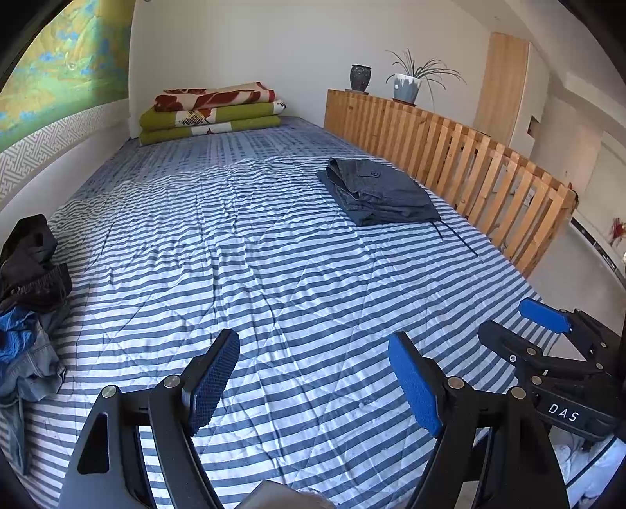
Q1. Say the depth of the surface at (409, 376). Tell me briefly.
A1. The scene depth at the surface at (409, 376) is 0.091 m.

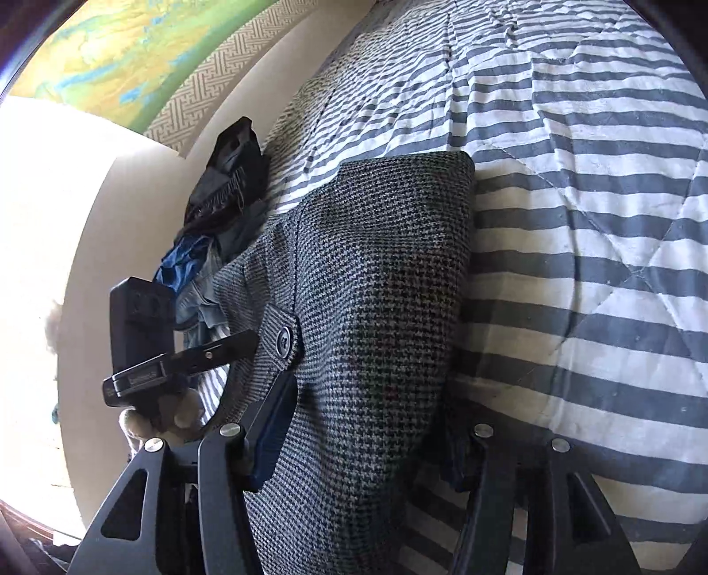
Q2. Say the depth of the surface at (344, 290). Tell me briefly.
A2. The scene depth at the surface at (344, 290) is 0.099 m.

